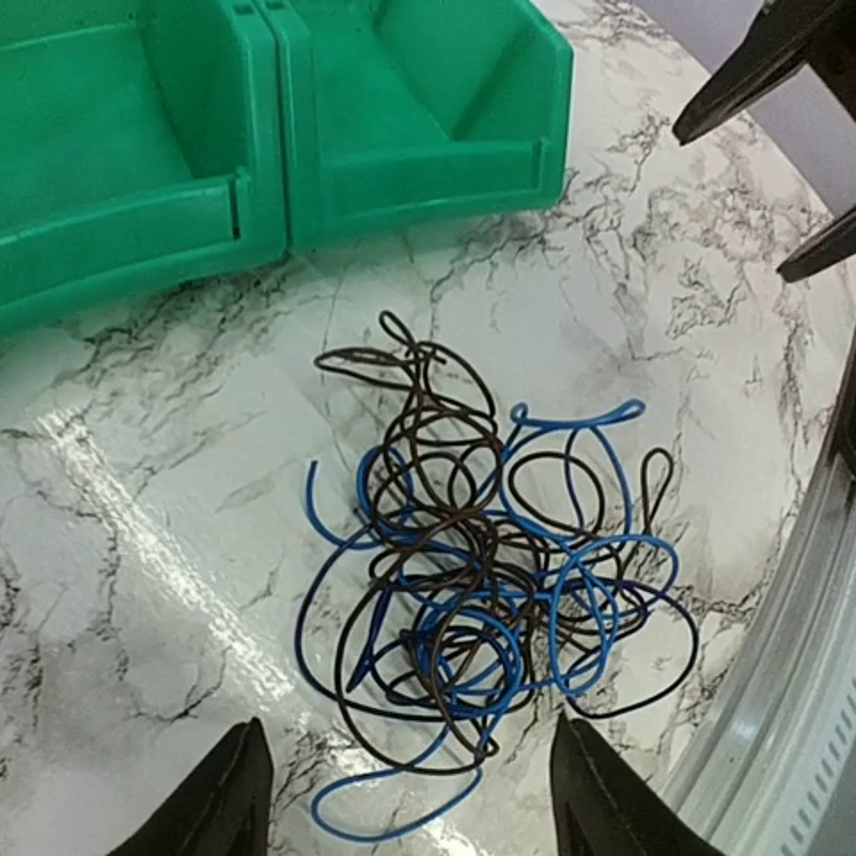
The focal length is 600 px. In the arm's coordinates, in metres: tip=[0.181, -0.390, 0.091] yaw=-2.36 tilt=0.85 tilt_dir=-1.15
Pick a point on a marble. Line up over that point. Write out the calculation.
Marble: at (75, 553)
Spot straight below the gripper: (310, 710)
Gap right in the picture ≈ -0.072 m
Gap up in the picture ≈ 0.041 m
Picture right, in the arm's axes = (cos(yaw), sin(yaw)) = (cos(-2.36), sin(-2.36)) = (-0.710, -0.704)
Picture up, in the arm's axes = (-sin(yaw), cos(yaw)) = (0.704, -0.710)
Move = gap right · picture right + gap up · picture up = -0.072 · (-0.710, -0.704) + 0.041 · (0.704, -0.710) = (0.080, 0.022) m
Goal = tip + move = (0.181, -0.390) + (0.080, 0.022) = (0.261, -0.368) m
Length of the move = √(0.080² + 0.022²) = 0.083 m
Lined up before the move (within 0.02 m)? 0.083 ≥ 0.02, so no
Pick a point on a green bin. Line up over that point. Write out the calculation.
Green bin: at (43, 159)
Spot straight below the gripper: (310, 710)
Gap right in the picture ≈ -0.117 m
Gap up in the picture ≈ 0.181 m
Picture right, in the arm's axes = (cos(yaw), sin(yaw)) = (cos(-2.36), sin(-2.36)) = (-0.710, -0.704)
Picture up, in the arm's axes = (-sin(yaw), cos(yaw)) = (0.704, -0.710)
Move = gap right · picture right + gap up · picture up = -0.117 · (-0.710, -0.704) + 0.181 · (0.704, -0.710) = (0.210, -0.046) m
Goal = tip + move = (0.181, -0.390) + (0.210, -0.046) = (0.391, -0.436) m
Length of the move = √(0.210² + (-0.046)²) = 0.215 m
Lined up before the move (within 0.02 m)? 0.215 ≥ 0.02, so no
